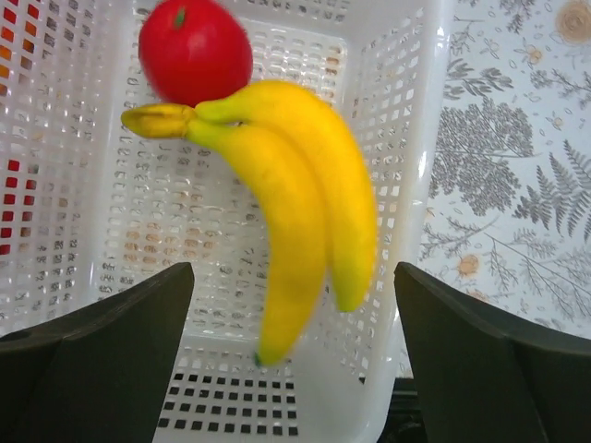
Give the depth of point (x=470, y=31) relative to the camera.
It's roughly 32.6 cm from the lens.
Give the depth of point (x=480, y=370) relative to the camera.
It's roughly 8.0 cm from the lens.
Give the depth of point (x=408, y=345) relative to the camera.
It's roughly 13.1 cm from the lens.
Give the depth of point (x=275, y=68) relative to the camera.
It's roughly 30.5 cm from the lens.
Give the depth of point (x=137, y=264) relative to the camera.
It's roughly 30.0 cm from the lens.
